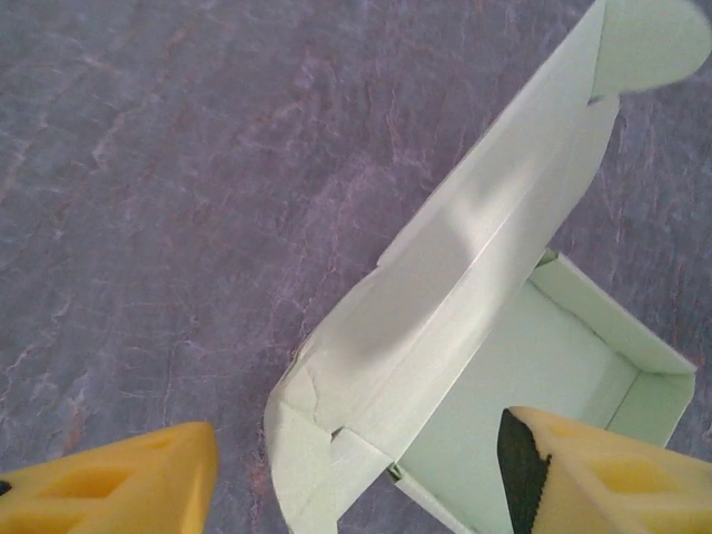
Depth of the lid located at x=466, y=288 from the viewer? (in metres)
approximately 0.150 metres

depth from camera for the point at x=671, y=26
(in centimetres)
approximately 13.2 centimetres

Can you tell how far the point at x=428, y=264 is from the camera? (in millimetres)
approximately 114 millimetres

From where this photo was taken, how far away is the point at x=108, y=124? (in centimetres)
approximately 26.3 centimetres

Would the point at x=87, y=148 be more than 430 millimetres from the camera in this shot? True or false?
false

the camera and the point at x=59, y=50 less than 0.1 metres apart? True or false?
false

